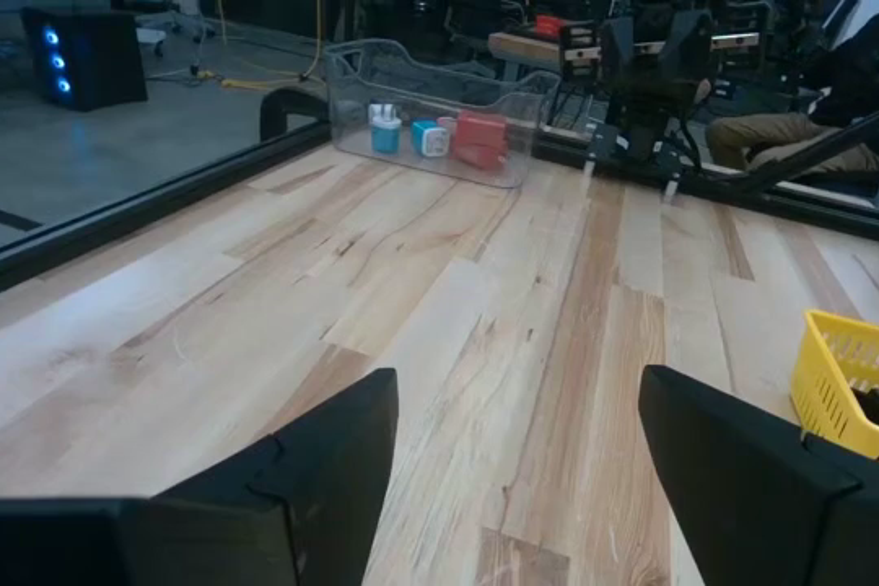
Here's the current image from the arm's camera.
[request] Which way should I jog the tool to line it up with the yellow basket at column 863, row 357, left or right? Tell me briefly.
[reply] Going by the photo, right.
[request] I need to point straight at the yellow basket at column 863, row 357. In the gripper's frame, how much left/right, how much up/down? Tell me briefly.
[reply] Move 23.6 cm to the right and 9.4 cm down.
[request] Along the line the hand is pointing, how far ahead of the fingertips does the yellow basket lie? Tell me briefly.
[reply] Something like 20.7 cm.
